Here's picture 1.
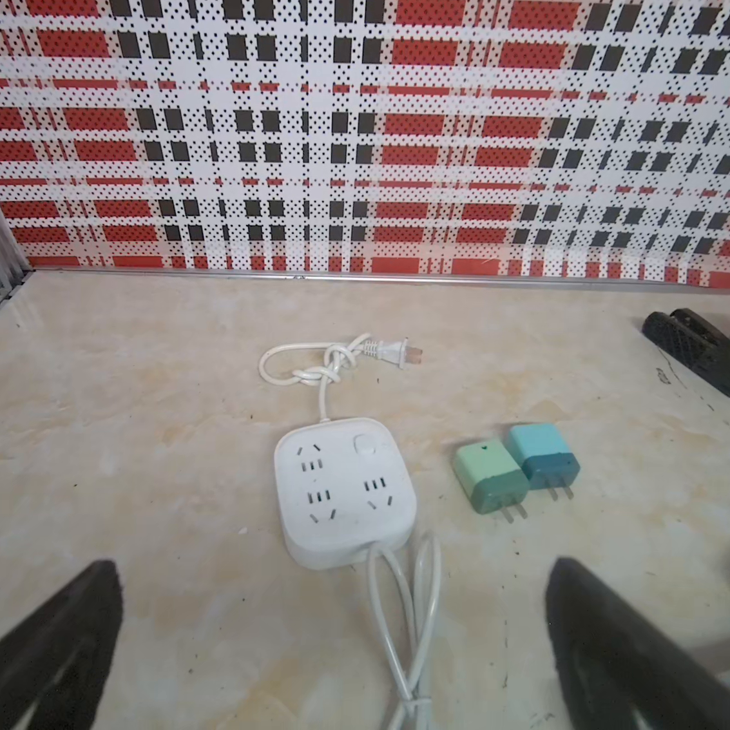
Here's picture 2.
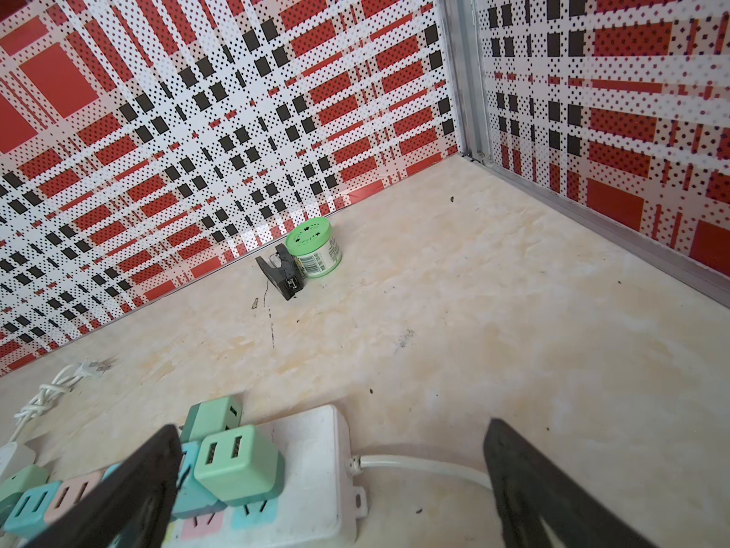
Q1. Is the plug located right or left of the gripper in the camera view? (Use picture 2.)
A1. Left

